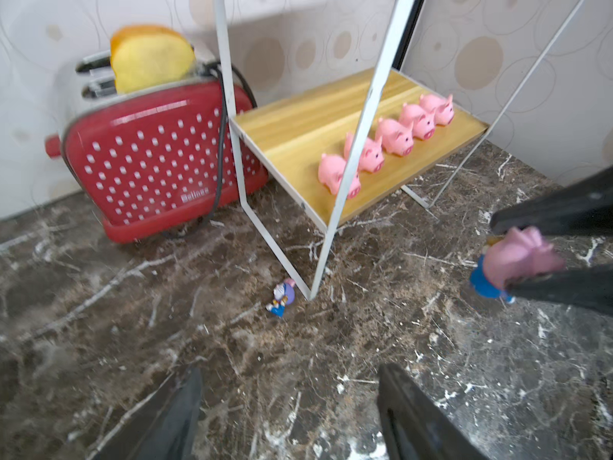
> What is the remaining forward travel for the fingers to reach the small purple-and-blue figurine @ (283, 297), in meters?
Roughly 0.205m ahead of the tips.
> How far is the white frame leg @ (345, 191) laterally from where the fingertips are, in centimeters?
Close to 4.6cm right.
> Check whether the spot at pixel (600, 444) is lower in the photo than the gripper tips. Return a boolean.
True.
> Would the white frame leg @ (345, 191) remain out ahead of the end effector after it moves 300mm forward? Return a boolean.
false
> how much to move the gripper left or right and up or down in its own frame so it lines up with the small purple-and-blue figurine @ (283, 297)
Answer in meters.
The gripper should go 0.006m left and 0.141m down.
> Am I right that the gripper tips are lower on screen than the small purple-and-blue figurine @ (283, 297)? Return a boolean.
True.
